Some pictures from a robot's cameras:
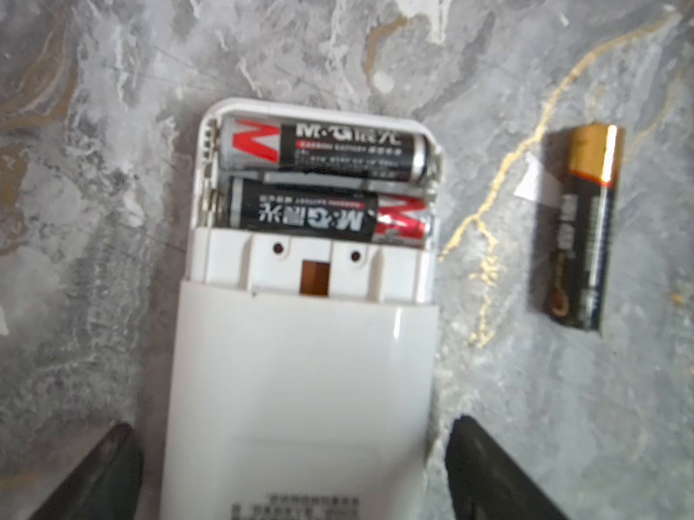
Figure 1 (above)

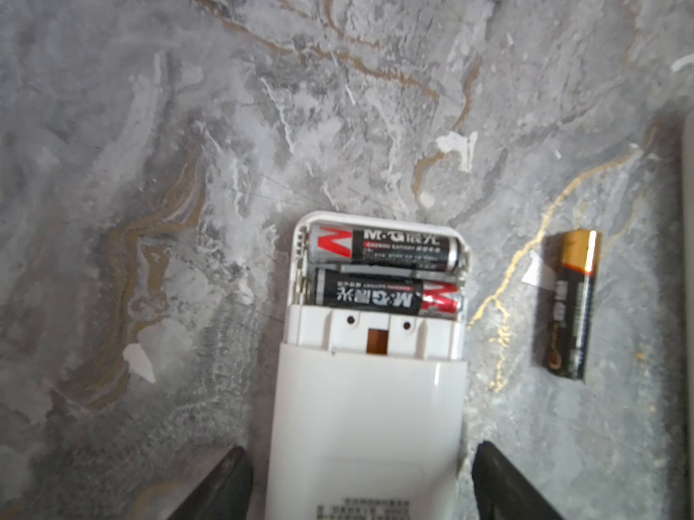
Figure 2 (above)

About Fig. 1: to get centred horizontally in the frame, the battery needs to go left.
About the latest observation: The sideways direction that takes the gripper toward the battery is right.
